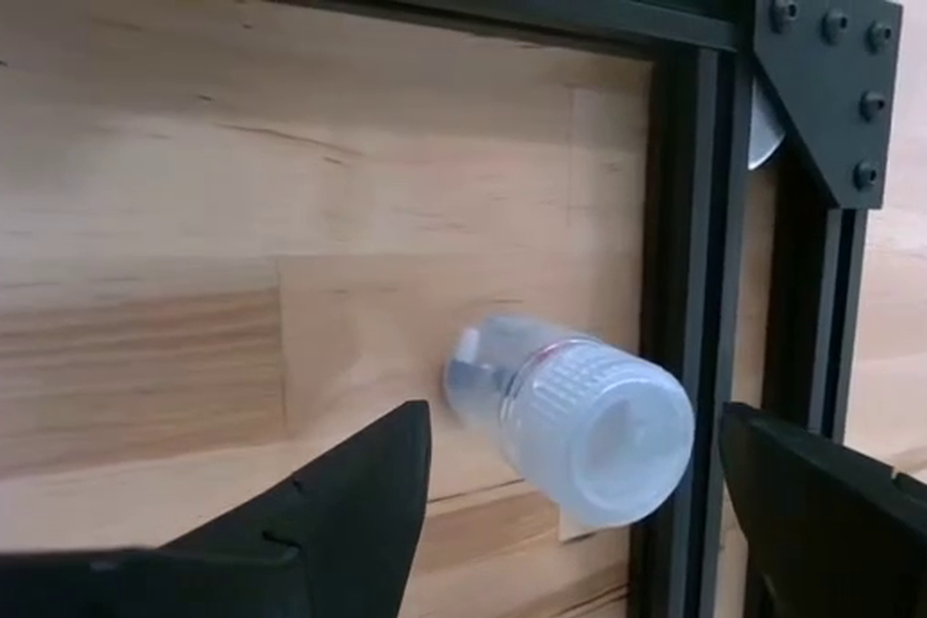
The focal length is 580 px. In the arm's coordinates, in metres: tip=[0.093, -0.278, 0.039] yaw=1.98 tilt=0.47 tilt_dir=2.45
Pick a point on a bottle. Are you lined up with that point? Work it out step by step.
Bottle: pixel (580, 409)
Going straight down, the gripper lands at: (584, 422)
Gap right in the picture: about -0.004 m
Gap up in the picture: about 0.005 m
Picture right, in the arm's axes = (cos(yaw), sin(yaw)) = (cos(1.98), sin(1.98)) = (-0.398, 0.917)
Picture up, in the arm's axes = (-sin(yaw), cos(yaw)) = (-0.917, -0.398)
Move = gap right * picture right + gap up * picture up = -0.004 * (-0.398, 0.917) + 0.005 * (-0.917, -0.398) = (-0.003, -0.006) m
Target = tip + move = (0.093, -0.278) + (-0.003, -0.006) = (0.090, -0.284) m
Length of the move = sqrt((-0.003)^2 + (-0.006)^2) = 0.007 m
Lined up (within 0.02 m)? 0.007 < 0.02, so yes
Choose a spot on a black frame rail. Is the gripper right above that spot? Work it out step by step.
Black frame rail: pixel (811, 45)
Going straight down, the gripper lands at: (584, 422)
Gap right in the picture: about 0.084 m
Gap up in the picture: about 0.087 m
Picture right, in the arm's axes = (cos(yaw), sin(yaw)) = (cos(1.98), sin(1.98)) = (-0.398, 0.917)
Picture up, in the arm's axes = (-sin(yaw), cos(yaw)) = (-0.917, -0.398)
Move = gap right * picture right + gap up * picture up = 0.084 * (-0.398, 0.917) + 0.087 * (-0.917, -0.398) = (-0.113, 0.042) m
Target = tip + move = (0.093, -0.278) + (-0.113, 0.042) = (-0.020, -0.236) m
Length of the move = sqrt((-0.113)^2 + 0.042^2) = 0.121 m
Lined up (within 0.02 m)? 0.121 >= 0.02, so no
